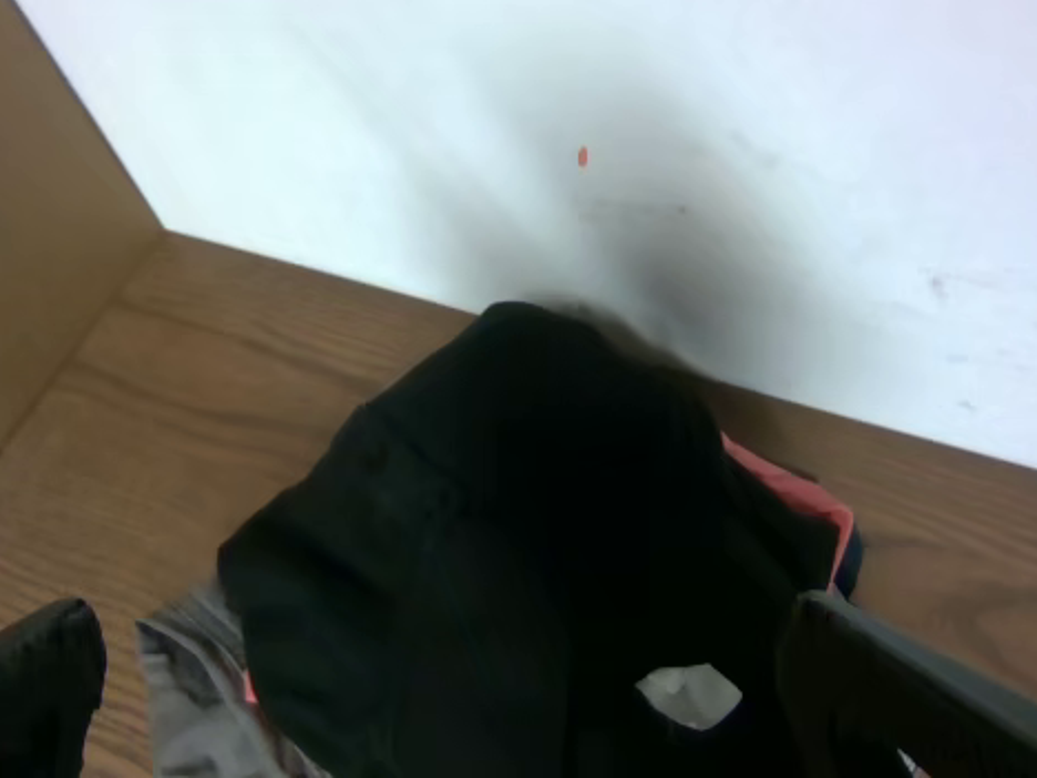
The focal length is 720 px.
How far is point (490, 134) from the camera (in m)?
0.38
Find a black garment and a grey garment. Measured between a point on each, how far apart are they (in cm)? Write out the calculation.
Black garment: pixel (528, 546), depth ≈ 28.6 cm
Grey garment: pixel (218, 741), depth ≈ 30.5 cm
Offset across the image ≈ 15.7 cm
Depth offset = 30.5 - 28.6 = 1.9 cm
Straight-line distance = √(offset across the image² + depth offset²) = √(15.7² + 1.9²) = 15.8 cm
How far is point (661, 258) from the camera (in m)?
0.41
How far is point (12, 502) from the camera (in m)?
0.50
